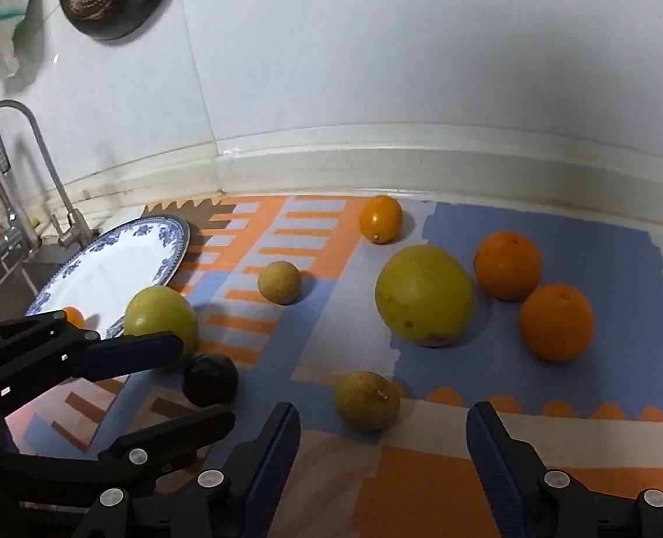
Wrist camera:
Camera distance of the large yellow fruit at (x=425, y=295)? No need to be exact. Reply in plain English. Around 16cm.
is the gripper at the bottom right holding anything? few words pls no, nothing between the jaws
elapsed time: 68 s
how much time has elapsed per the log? 68 s
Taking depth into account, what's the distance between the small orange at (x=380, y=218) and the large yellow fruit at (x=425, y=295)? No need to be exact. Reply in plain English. Around 10cm.
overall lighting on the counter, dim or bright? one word dim
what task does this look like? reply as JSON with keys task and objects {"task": "sorting or picking up items", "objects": "fruit"}
